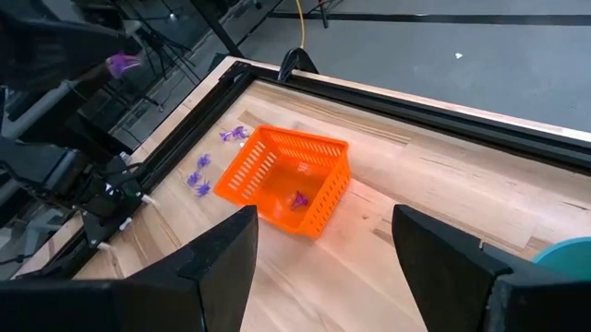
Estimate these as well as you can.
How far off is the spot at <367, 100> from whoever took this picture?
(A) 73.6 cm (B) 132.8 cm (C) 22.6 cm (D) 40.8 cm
D
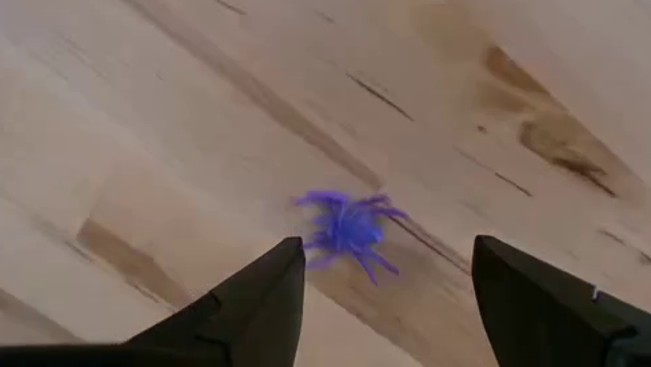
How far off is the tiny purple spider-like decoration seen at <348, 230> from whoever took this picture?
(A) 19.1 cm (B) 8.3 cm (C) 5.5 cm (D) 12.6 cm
D
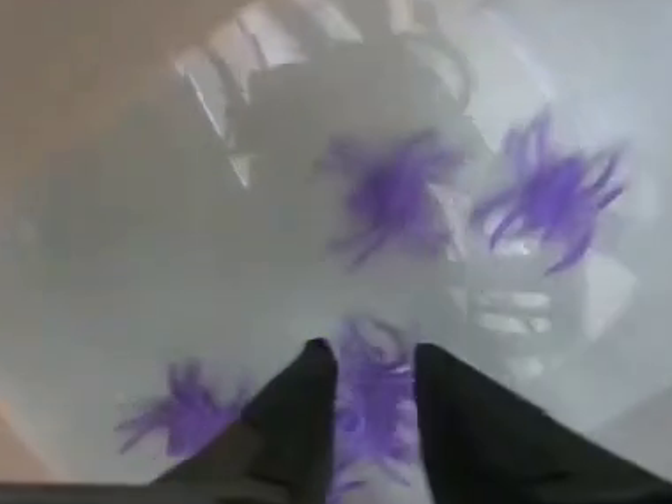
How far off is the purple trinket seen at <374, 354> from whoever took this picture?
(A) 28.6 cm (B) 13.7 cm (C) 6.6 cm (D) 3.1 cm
B
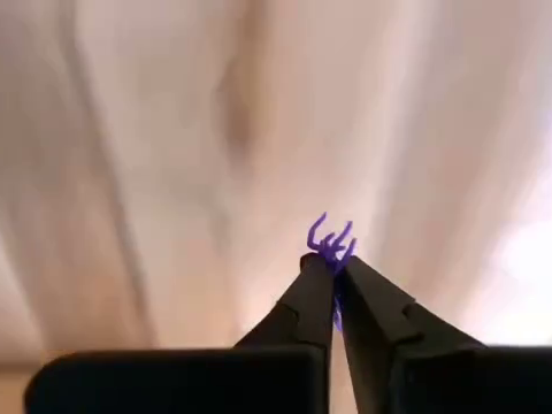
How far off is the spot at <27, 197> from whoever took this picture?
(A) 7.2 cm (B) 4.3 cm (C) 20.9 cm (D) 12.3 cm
D
